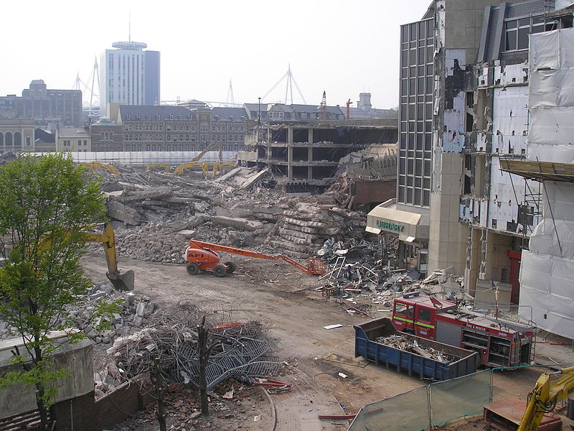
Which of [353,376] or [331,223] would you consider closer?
[353,376]

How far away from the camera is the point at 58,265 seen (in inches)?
518

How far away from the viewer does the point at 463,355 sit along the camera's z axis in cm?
1861

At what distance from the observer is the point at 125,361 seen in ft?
57.4

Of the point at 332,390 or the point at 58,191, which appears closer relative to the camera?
the point at 58,191

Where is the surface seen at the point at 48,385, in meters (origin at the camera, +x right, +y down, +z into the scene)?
(-5.33, 3.79, 14.12)

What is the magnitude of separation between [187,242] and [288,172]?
82.0ft

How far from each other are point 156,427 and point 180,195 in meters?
30.2

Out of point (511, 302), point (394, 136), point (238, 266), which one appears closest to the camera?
point (511, 302)

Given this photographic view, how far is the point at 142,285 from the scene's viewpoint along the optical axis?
97.5ft

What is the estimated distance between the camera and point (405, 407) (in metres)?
15.1

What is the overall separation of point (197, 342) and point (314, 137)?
4688 centimetres

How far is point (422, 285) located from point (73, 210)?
1774cm

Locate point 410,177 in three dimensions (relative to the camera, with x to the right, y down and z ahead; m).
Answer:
(6.19, -1.88, 31.59)

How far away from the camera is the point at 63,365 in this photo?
48.2 feet

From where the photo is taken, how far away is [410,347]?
64.0ft

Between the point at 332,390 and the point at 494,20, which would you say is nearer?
the point at 332,390

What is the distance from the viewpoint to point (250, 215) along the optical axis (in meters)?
42.3

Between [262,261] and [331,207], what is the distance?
5507 mm

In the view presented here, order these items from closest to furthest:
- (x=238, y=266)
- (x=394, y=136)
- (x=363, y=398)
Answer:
(x=363, y=398) → (x=238, y=266) → (x=394, y=136)

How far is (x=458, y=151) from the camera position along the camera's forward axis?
27.4m

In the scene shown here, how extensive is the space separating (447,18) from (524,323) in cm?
1325

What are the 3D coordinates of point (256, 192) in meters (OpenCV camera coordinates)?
(-2.90, -2.22, 60.06)
